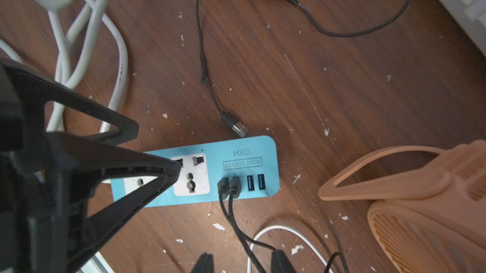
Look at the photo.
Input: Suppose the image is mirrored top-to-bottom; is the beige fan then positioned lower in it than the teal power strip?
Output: no
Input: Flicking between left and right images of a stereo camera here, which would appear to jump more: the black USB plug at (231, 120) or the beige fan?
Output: the beige fan
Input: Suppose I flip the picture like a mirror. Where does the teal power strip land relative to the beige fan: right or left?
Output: right
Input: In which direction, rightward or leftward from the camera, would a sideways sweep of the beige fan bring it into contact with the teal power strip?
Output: leftward
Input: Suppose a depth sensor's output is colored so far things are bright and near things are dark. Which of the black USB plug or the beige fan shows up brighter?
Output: the black USB plug
